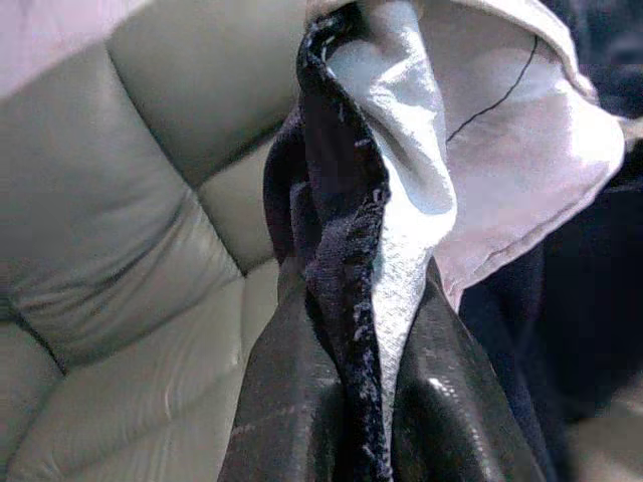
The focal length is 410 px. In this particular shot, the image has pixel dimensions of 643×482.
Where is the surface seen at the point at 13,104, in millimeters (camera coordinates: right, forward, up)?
(-637, 830, 278)

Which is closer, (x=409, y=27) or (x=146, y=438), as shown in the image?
(x=409, y=27)

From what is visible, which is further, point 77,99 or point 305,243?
point 77,99

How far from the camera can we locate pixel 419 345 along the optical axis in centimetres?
6.0

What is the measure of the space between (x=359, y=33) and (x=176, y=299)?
0.911 metres

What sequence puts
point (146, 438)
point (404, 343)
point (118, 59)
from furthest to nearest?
point (118, 59) > point (146, 438) > point (404, 343)

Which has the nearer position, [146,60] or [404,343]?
[404,343]

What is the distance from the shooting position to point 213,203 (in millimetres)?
922

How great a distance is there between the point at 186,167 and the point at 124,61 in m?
0.240

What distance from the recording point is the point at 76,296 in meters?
0.877

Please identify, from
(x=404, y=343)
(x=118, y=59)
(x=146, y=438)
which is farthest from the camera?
(x=118, y=59)

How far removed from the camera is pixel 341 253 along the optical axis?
6.3 centimetres

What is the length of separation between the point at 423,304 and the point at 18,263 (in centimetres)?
104.1

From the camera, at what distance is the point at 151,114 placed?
2.796 ft

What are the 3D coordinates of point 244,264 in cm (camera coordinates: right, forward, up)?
(-18.2, 92.9, -5.5)

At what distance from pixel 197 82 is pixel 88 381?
2.207 feet

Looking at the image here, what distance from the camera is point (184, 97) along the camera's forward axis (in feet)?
2.720

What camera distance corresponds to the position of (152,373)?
0.792 metres

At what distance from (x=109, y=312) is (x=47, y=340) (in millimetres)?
184

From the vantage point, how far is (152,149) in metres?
0.873

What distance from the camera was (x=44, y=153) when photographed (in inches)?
32.04

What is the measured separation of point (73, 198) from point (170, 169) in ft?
0.655

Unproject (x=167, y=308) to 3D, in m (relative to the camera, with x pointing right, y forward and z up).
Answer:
(-0.349, 0.903, -0.152)
